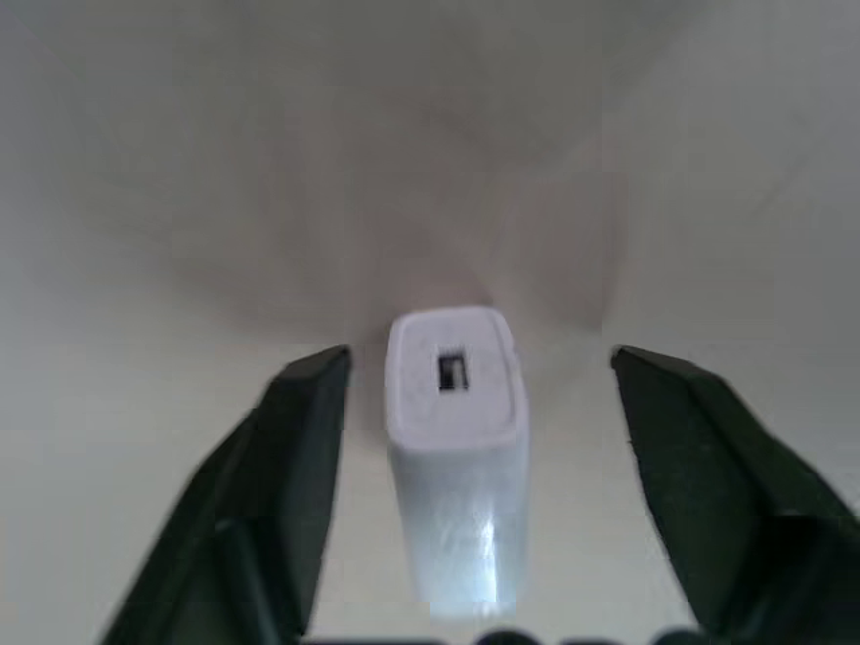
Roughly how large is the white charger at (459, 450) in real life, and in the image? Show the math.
Real size ≈ 6.0 cm
Endpoints: (450, 308), (470, 615)
Size in pixels = √((470 - 450)² + (615 - 308)²) = 308 px
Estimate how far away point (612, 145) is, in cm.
9.0
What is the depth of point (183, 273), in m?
0.10
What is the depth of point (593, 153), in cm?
9.1
